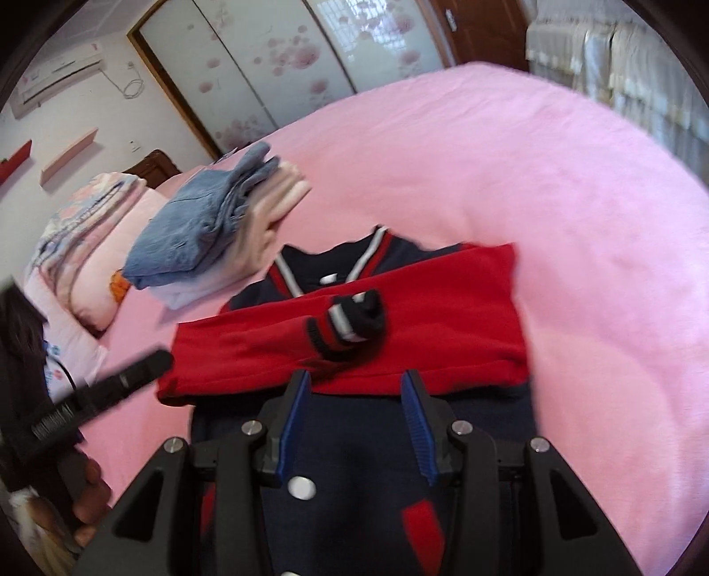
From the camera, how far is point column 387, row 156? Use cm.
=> roughly 41 centimetres
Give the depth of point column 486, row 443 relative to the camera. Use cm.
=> roughly 7 centimetres
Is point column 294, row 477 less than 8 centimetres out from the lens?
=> no
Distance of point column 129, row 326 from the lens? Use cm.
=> roughly 50 centimetres
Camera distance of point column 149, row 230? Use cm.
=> roughly 37 centimetres
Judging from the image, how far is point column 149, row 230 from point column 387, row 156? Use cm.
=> roughly 44 centimetres
